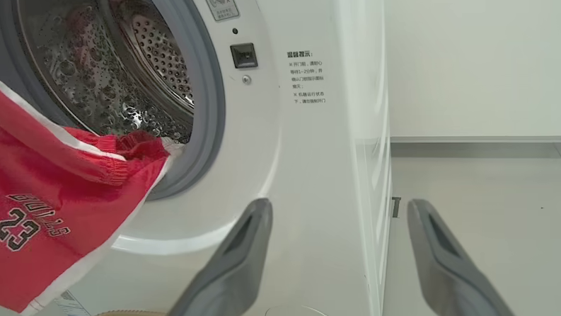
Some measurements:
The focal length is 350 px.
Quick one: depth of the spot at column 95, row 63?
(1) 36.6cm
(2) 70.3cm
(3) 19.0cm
(2) 70.3cm
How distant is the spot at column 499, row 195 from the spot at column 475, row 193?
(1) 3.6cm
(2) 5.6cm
(2) 5.6cm
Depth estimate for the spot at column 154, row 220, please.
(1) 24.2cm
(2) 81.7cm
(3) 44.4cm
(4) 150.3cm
(3) 44.4cm
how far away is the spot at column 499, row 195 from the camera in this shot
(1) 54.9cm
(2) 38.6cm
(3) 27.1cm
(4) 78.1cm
(4) 78.1cm
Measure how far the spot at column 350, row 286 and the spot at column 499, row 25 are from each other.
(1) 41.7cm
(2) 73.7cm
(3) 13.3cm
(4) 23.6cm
(2) 73.7cm
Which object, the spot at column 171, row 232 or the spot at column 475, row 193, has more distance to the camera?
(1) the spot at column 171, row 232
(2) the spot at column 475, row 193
(2) the spot at column 475, row 193
